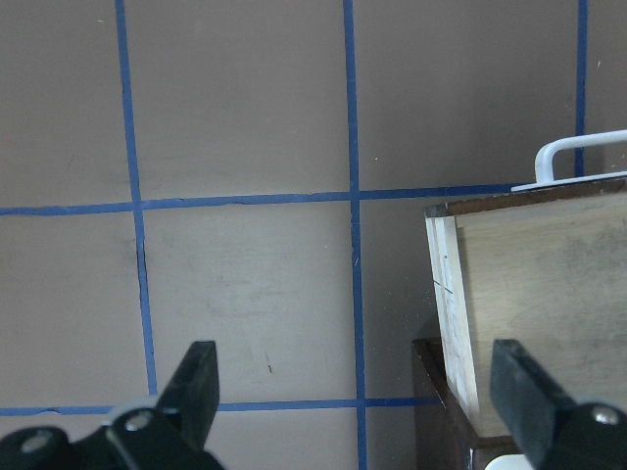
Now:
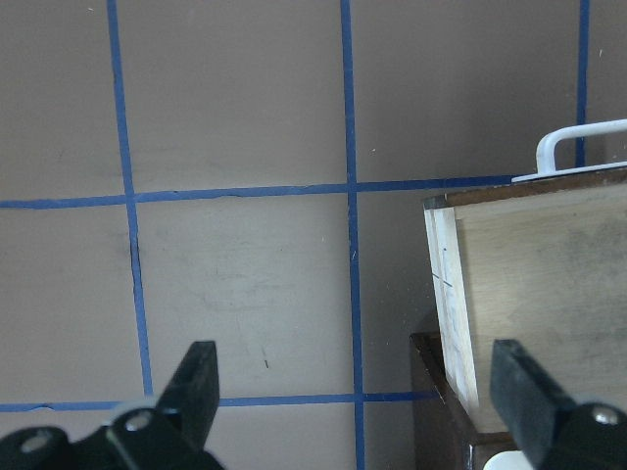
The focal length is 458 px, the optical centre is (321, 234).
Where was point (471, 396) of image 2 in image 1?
[472, 400]
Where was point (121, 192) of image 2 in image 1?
[129, 199]
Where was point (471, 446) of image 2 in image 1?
[472, 450]
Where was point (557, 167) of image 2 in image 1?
[556, 177]
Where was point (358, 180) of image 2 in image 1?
[360, 188]
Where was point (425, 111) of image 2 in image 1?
[427, 120]
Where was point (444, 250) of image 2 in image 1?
[445, 257]
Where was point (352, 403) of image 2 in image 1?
[354, 408]
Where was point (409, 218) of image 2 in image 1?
[411, 226]
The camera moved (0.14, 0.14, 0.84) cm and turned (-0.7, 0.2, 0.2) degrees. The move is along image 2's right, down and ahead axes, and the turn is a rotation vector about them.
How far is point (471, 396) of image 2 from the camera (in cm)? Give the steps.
Same point in image 1: (472, 400)
Lens distortion: small
Corrected for the turn = (472, 400) rotated by (0.7, -0.2, -0.2) degrees = (470, 393)
Shift in y = 393 − 396 = -3 px, too small to triangulate
Depth ≈ 32.3 cm
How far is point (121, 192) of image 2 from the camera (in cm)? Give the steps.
Same point in image 1: (129, 199)
Lens distortion: small
Corrected for the turn = (129, 199) rotated by (0.7, -0.2, -0.2) degrees = (127, 194)
Shift in x = 127 − 121 = 6 px, too small to triangulate
Depth ≈ 48.7 cm
